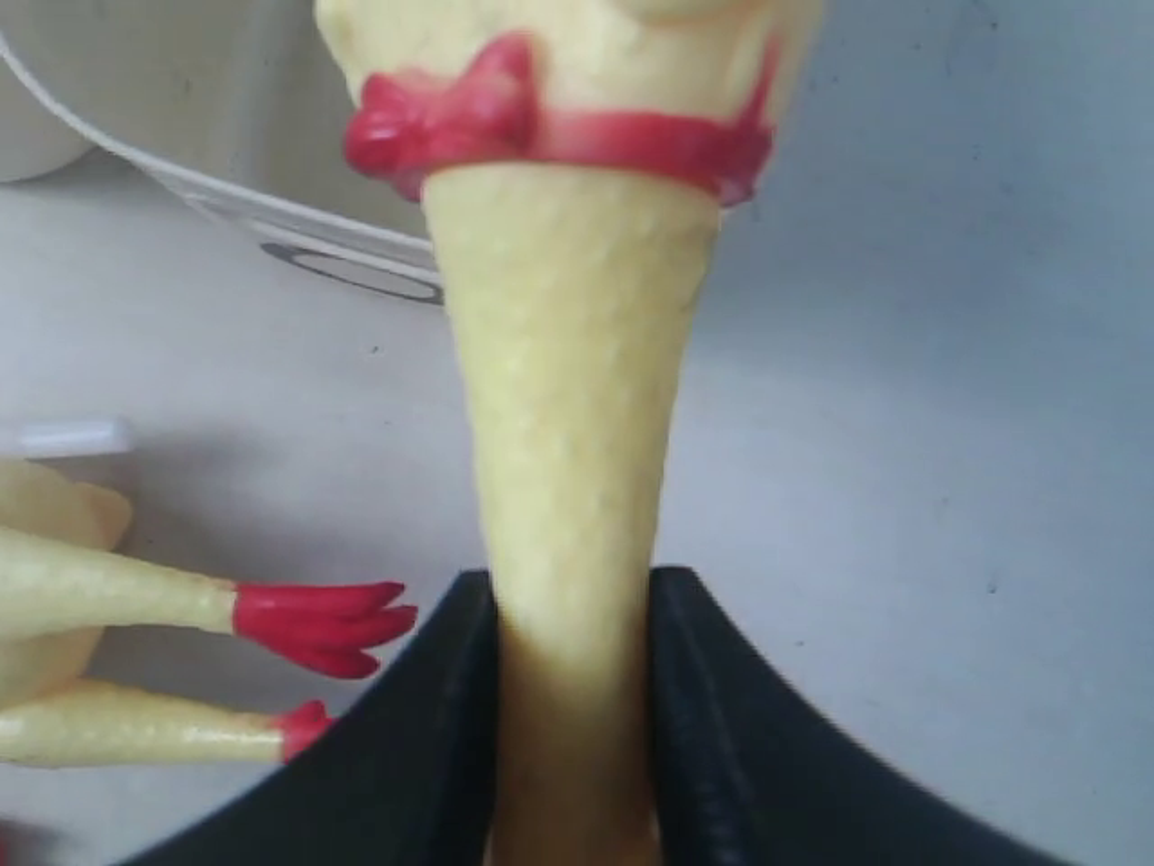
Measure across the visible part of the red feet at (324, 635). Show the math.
Physical size ≈ 2.3 cm
Opposite edges: (324, 587), (325, 674)
Size in the image = √((325 - 324)² + (674 - 587)²) = 87 px
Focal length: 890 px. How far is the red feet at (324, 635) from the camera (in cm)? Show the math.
Distance = focal length × physical size / size in the image = 890 × 2.3 / 87 = 23.5 cm
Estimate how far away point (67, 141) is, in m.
0.31
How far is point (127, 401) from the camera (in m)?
0.31
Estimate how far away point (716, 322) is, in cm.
34.4
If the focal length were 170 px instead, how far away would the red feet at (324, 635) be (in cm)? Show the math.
Distance = focal length × physical size / size in the image = 170 × 2.3 / 87 = 4.5 cm
